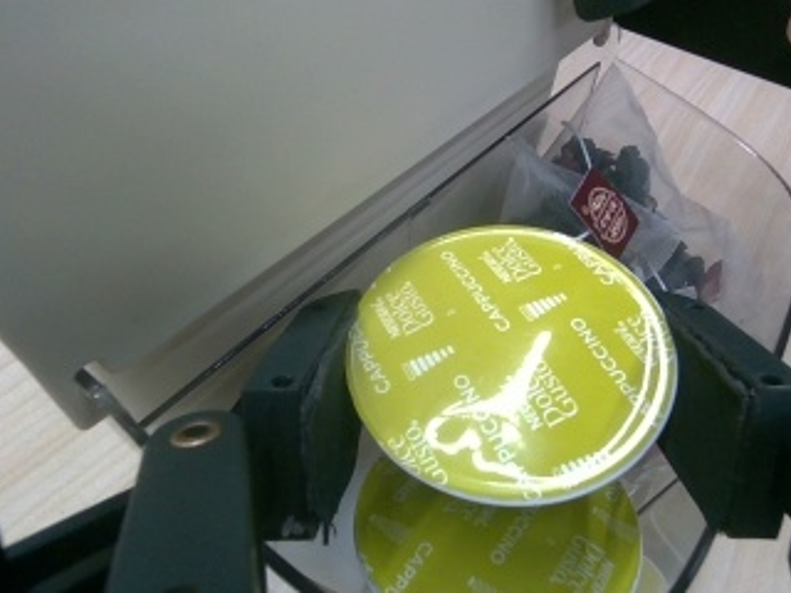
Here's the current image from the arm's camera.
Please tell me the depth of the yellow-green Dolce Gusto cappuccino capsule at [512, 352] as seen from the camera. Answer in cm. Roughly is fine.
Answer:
8 cm
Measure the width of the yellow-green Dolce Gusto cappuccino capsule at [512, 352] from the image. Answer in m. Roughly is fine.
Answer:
0.05 m
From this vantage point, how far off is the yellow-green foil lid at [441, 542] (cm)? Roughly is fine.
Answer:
9 cm
